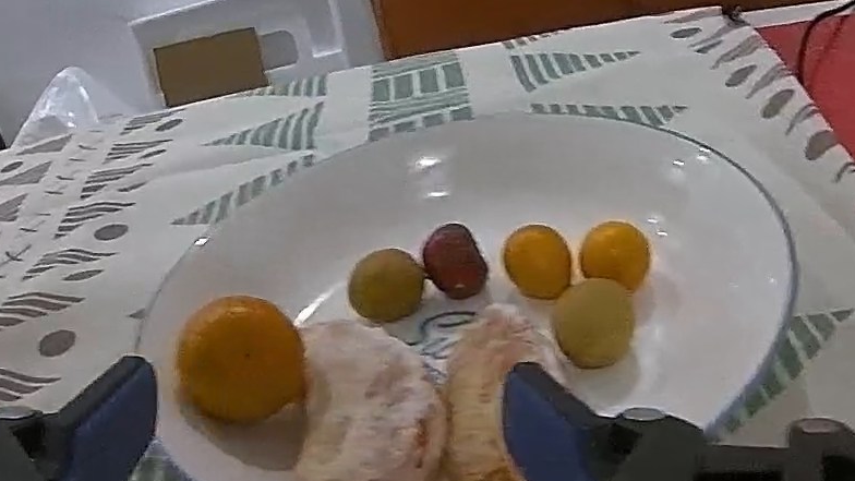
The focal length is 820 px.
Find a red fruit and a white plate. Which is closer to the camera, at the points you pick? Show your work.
Red fruit: at (454, 261), depth ≈ 27.7 cm
White plate: at (726, 211), depth ≈ 24.1 cm
Comparison: 24.1 < 27.7
Closer to the camera: white plate
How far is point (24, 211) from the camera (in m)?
0.479
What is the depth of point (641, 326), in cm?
24.1
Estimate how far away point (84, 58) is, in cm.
186.6
